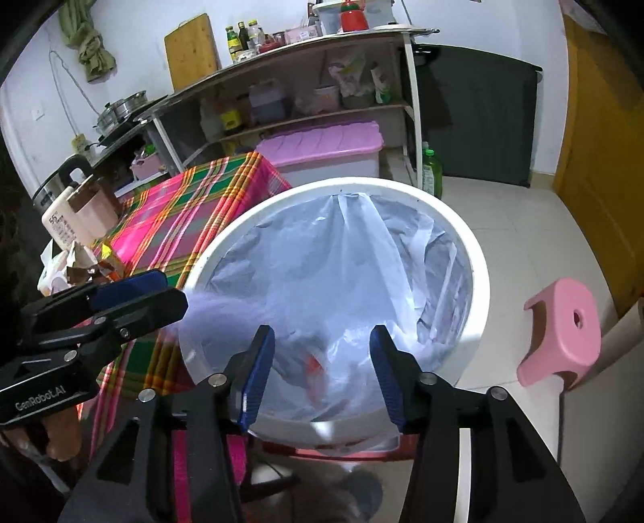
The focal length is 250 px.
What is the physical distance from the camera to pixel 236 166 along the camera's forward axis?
0.378 m

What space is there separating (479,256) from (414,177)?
1.026 m

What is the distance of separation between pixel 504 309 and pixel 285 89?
49.12 inches

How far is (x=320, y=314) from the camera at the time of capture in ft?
0.974

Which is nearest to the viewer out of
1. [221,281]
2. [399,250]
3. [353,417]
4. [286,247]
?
[353,417]

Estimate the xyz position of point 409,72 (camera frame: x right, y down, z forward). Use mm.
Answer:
(274, -611, 543)

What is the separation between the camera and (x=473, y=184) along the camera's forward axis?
39.28 inches

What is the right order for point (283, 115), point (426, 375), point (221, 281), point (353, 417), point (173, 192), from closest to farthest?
point (426, 375) < point (353, 417) < point (221, 281) < point (173, 192) < point (283, 115)

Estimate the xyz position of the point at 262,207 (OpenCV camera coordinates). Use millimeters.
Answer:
(-61, -67, 253)

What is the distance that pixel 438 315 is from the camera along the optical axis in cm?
21.5

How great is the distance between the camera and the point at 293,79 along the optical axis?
3.037ft

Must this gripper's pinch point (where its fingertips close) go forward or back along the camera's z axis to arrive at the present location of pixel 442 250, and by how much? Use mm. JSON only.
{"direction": "forward", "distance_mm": 65}

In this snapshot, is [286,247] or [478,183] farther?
[478,183]

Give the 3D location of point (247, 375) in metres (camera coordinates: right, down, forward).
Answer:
(-0.026, 0.037, 0.080)

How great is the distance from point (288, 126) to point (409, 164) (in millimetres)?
615

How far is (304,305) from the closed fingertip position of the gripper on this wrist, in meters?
0.167

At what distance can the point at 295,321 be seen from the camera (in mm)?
291

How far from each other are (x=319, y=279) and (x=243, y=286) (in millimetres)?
90

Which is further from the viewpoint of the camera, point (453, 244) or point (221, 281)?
point (221, 281)

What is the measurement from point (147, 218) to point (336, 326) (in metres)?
0.368

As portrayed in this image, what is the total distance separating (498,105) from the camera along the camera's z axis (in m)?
0.690

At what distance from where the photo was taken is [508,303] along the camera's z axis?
1.983ft

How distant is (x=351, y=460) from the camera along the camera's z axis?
271mm

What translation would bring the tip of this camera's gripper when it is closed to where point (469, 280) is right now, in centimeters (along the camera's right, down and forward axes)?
(10.0, -3.0, 1.7)

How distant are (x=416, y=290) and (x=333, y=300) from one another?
99 millimetres

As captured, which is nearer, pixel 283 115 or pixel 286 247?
pixel 286 247

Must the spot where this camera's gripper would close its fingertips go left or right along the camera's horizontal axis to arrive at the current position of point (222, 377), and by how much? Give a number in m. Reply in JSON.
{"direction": "left", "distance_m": 0.036}
